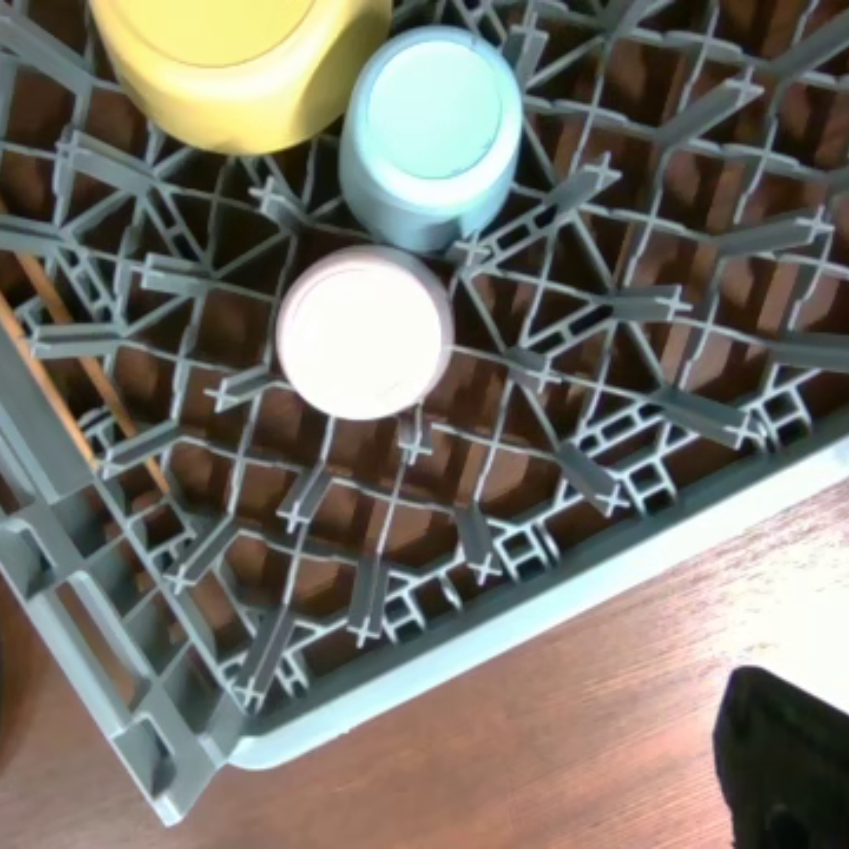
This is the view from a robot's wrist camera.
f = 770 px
Which side of the fingers is the large grey lattice dishwasher rack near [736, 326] on, and how far over, in inches? No need to be exact. Just the number. Positive means right.
Answer:
7
Could you tell me the side and height adjustment to line the gripper up with the yellow bowl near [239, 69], in inches? No need to be exact. Just the number. Count right and up as positive.
Answer:
[-2, 3]
What's the forward offset of the yellow bowl from the fingertips along the tool axis, in inches? No need to be exact. Just the number.
Answer:
9
How far is the large grey lattice dishwasher rack beyond where the jaws currently end, along the gripper axis, in inches? No need to be exact. Just the number.
Answer:
11
